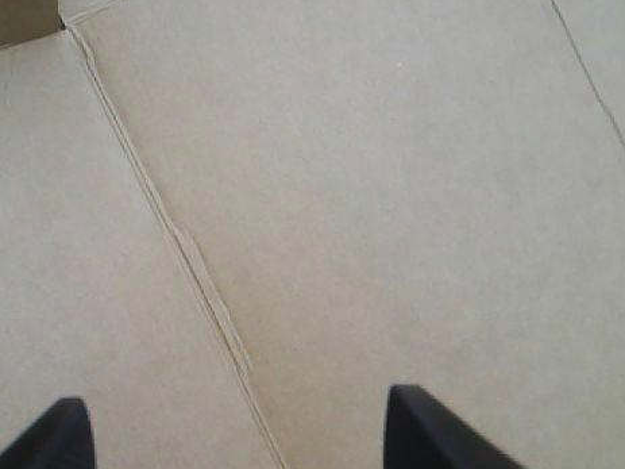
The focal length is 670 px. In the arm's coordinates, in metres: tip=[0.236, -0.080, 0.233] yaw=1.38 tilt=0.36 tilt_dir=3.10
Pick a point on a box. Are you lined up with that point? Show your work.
Box: pixel (212, 300)
Going straight down, the gripper lands at: (257, 335)
Gap right in the picture ≈ -0.019 m
Gap up in the picture ≈ 0.015 m
Picture right, in the arm's axes = (cos(yaw), sin(yaw)) = (cos(1.38), sin(1.38)) = (0.190, 0.982)
Picture up, in the arm's axes = (-sin(yaw), cos(yaw)) = (-0.982, 0.190)
Move = gap right × picture right + gap up × picture up = -0.019 × (0.190, 0.982) + 0.015 × (-0.982, 0.190) = (-0.018, -0.016) m
Goal = tip + move = (0.236, -0.080) + (-0.018, -0.016) = (0.218, -0.096) m
Distance to move = √((-0.018)² + (-0.016)²) = 0.024 m
Lined up (within 0.02 m)? 0.024 ≥ 0.02, so no
